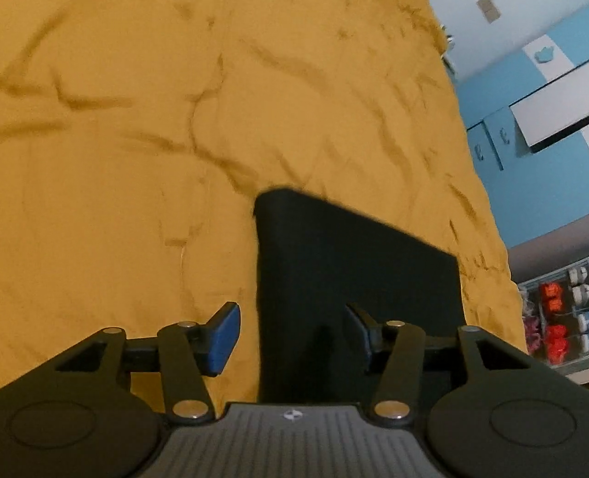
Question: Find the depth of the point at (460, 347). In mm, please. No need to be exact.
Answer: The point at (460, 347) lies at roughly 83 millimeters from the camera.

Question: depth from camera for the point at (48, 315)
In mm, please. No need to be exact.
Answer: Along the camera's viewing axis, the point at (48, 315) is 114 millimeters out.

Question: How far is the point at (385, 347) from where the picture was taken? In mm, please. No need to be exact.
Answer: The point at (385, 347) appears at a camera distance of 104 millimeters.

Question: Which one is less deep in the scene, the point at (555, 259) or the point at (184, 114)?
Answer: Of the point at (555, 259) and the point at (184, 114), the one in front from the camera's view is the point at (184, 114).

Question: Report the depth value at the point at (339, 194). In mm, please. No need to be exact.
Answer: Seen from the camera, the point at (339, 194) lies at a depth of 282 millimeters.

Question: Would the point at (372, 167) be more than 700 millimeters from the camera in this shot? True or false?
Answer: false

